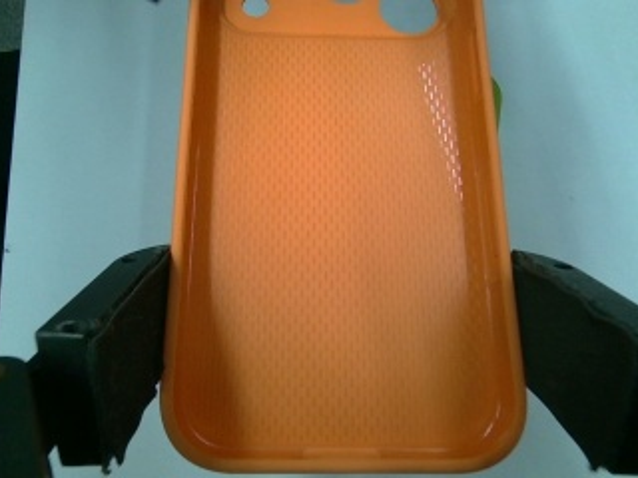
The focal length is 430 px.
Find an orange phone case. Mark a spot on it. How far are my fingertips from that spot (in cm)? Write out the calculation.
Where the fingertips would meet: at (329, 272), depth ≈ 11.2 cm
Orange phone case: at (341, 249), depth ≈ 8.8 cm
Forward = object depth − fingertip depth = 8.8 − 11.2 = -2.4 cm
Right of the fingertips ≈ 0.1 cm
Down from the fingertips ≈ -0.6 cm
Distance = √(forward² + right² + down²) = √((-2.4)² + 0.1² + (-0.6)²) = 2.5 cm
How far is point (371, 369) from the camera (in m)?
0.082
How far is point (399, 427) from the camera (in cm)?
7.9
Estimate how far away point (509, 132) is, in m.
0.206
